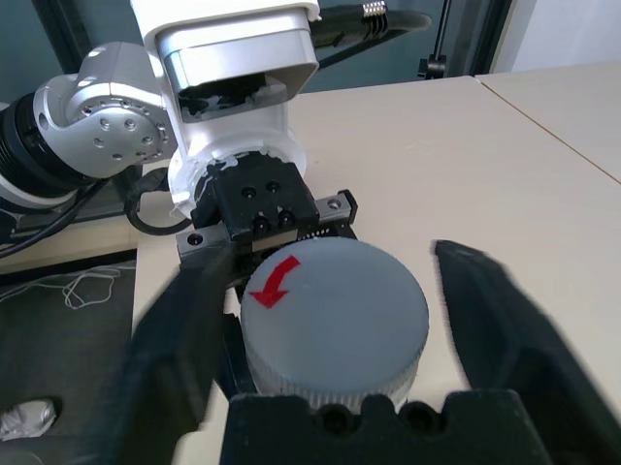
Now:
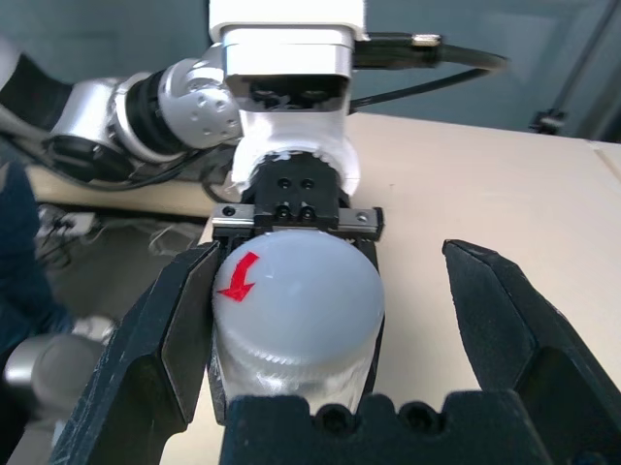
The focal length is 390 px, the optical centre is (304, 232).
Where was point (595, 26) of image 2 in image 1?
out of view
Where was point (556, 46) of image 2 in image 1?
out of view
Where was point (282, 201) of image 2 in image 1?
[256, 213]
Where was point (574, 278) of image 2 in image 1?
[512, 204]
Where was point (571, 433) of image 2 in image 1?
on the gripper
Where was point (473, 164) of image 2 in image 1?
[385, 122]
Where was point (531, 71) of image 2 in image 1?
hidden
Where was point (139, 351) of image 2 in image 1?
on the gripper
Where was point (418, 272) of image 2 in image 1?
[377, 243]
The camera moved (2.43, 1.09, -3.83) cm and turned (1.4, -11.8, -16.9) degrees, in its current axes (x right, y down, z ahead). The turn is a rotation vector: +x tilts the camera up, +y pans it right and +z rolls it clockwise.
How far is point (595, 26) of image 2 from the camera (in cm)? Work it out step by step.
Match in image 1: out of view, so can't triangulate
Depth by eye ≈ 108.8 cm
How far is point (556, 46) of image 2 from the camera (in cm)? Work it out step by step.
Match in image 1: out of view, so can't triangulate
Depth by eye ≈ 113.4 cm
